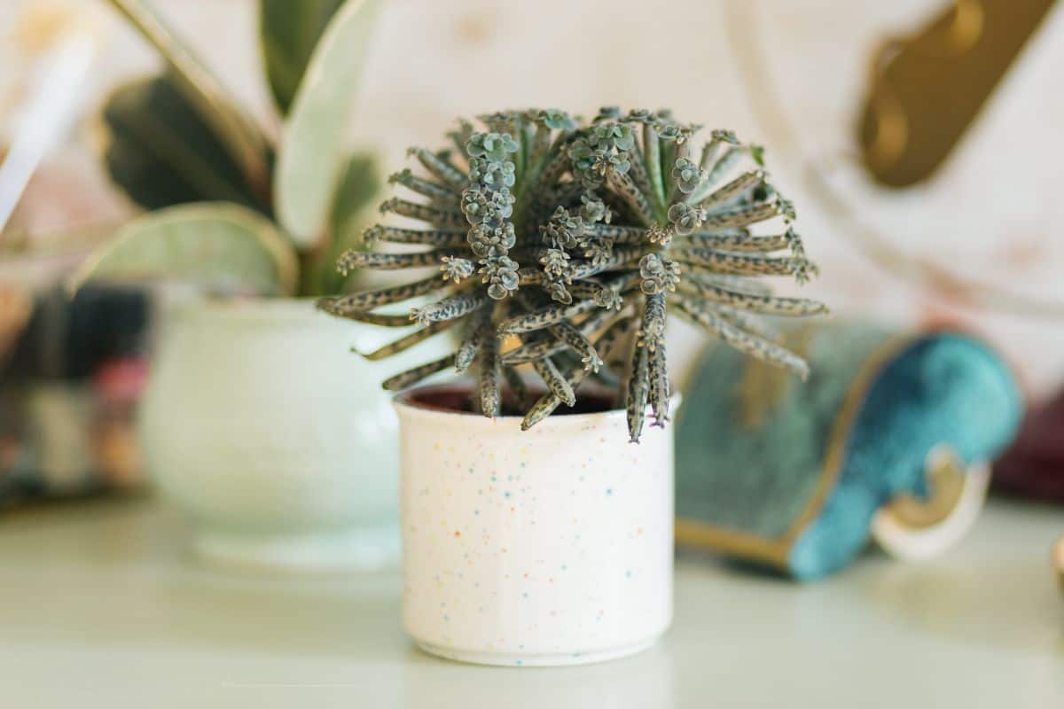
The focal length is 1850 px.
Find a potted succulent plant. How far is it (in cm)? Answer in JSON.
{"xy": [562, 317], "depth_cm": 52.9}
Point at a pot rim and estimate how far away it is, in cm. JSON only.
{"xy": [485, 421], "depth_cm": 54.7}
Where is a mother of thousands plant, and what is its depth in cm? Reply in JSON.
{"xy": [583, 256], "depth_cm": 53.5}
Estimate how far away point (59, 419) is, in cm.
80.7
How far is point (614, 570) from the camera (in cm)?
55.4
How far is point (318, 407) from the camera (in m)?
0.677
